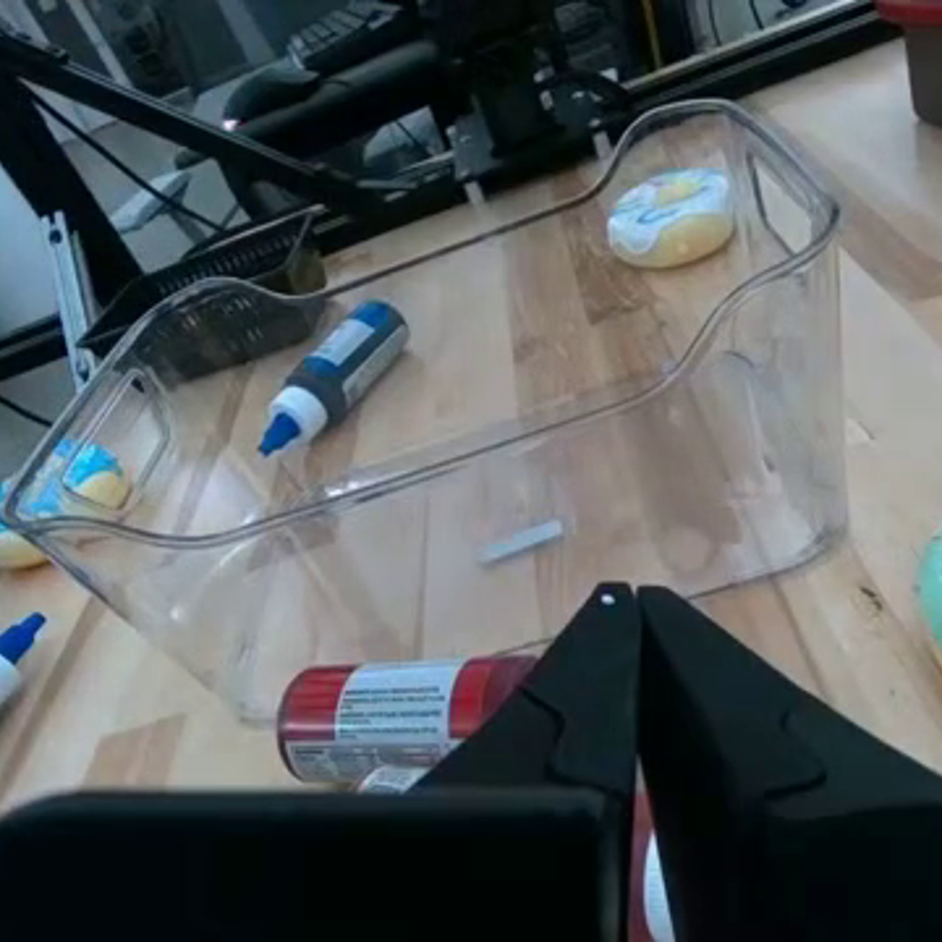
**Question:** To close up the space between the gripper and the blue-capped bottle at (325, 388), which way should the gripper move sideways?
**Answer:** Left

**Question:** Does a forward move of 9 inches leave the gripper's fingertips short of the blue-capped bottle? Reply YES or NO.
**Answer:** YES

